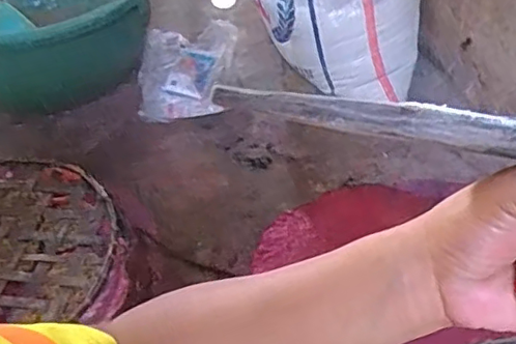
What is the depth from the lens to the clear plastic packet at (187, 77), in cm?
114.5
